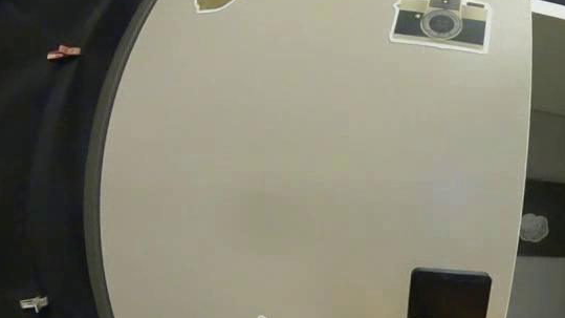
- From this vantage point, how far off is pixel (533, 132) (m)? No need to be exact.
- I'd say 0.35 m.
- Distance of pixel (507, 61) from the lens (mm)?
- Depth: 129 mm.
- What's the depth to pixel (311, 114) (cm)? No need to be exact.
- Depth: 16 cm.
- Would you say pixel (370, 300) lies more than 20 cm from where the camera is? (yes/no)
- no
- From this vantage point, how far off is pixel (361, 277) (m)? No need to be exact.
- I'd estimate 0.14 m.
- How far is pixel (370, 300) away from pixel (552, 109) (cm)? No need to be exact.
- Roughly 40 cm.
